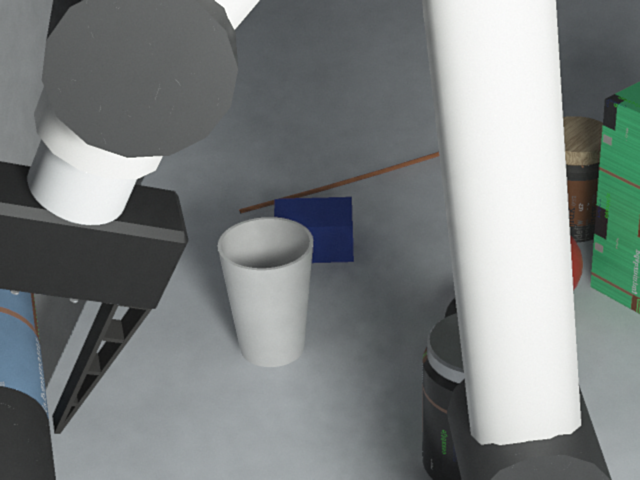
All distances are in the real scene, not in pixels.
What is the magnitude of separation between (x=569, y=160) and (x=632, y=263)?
5.05 inches

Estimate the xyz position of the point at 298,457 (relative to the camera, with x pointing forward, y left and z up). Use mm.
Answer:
(1265, 18, -181)

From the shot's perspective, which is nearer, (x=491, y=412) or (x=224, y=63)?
(x=224, y=63)

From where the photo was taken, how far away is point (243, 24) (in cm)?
196.1

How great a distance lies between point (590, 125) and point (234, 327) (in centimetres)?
40.5

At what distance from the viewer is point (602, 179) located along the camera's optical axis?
138.1 cm

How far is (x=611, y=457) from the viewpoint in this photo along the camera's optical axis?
1.25 m

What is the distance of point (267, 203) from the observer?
1590mm

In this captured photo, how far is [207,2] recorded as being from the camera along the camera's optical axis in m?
0.71

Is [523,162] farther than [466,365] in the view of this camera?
No

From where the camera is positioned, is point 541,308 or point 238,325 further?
point 238,325

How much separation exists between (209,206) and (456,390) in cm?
63.6

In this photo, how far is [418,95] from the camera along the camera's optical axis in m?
1.78

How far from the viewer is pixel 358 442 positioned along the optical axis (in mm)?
1278

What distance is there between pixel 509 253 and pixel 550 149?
0.07 meters

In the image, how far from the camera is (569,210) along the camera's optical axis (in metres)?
1.49

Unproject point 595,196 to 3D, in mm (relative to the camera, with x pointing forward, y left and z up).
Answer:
(1482, -268, 42)
